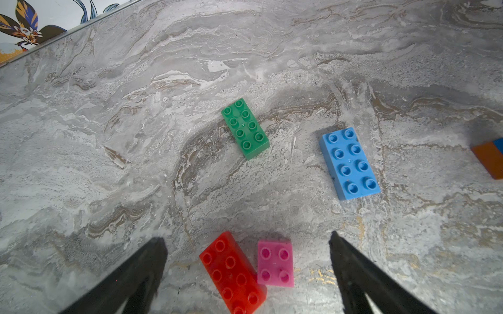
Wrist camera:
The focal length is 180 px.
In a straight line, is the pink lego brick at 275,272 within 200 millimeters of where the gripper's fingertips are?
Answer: yes
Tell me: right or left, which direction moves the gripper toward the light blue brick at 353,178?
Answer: right
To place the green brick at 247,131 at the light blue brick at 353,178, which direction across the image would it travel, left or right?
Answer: right
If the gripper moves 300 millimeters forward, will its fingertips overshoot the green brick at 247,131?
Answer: yes
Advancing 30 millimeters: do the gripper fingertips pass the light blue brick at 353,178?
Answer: no
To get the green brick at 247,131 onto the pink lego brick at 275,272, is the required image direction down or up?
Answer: down
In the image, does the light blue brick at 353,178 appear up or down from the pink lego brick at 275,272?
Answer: up
